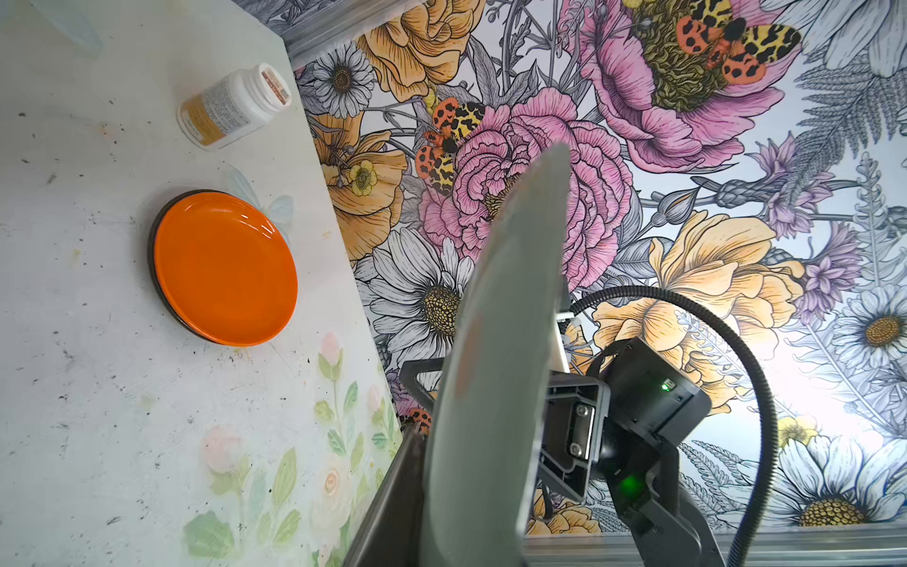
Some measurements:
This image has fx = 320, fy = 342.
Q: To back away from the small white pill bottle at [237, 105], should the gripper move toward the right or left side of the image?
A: right
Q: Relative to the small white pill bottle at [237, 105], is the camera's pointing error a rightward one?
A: yes
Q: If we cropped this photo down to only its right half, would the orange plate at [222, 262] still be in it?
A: no
